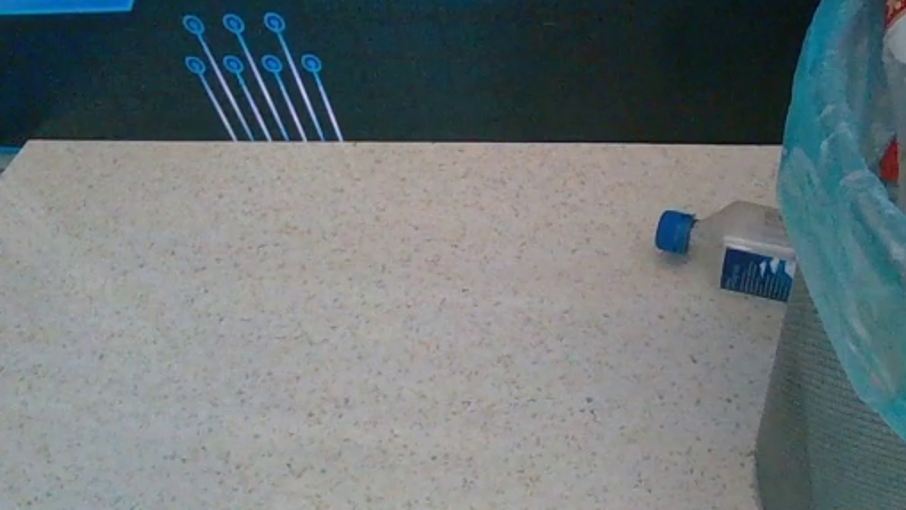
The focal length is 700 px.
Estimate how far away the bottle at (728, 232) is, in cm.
49.8
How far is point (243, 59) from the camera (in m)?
0.599
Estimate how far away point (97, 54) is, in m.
0.616
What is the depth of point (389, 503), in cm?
44.4
